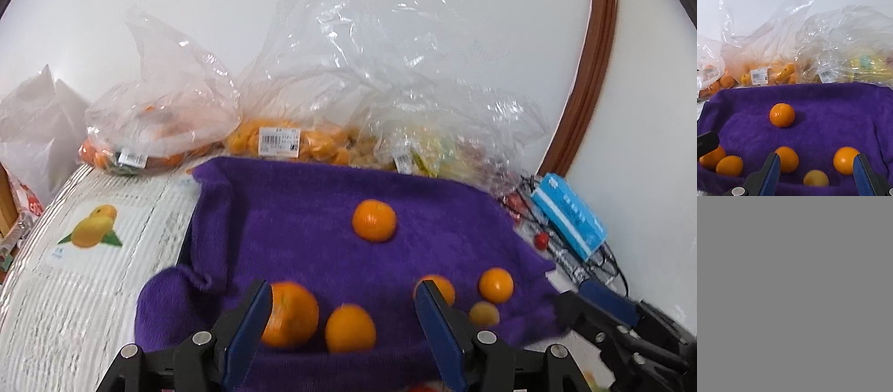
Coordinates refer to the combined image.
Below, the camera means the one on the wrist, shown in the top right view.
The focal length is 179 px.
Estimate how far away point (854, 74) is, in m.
0.31
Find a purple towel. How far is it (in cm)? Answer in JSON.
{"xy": [836, 106], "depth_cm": 31.3}
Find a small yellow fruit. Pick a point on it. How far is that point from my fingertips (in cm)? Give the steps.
Where the fingertips would meet: at (818, 161), depth ≈ 12.9 cm
Small yellow fruit: at (816, 177), depth ≈ 18.0 cm
Ahead = object depth - fingertip depth = 18.0 - 12.9 = 5.1 cm
Right of the fingertips ≈ -0.1 cm
Down from the fingertips ≈ 3.3 cm
Total distance = √(ahead² + right² + down²) = √(5.1² + (-0.1)² + 3.3²) = 6.1 cm
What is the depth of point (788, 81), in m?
0.39
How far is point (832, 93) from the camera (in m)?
0.32
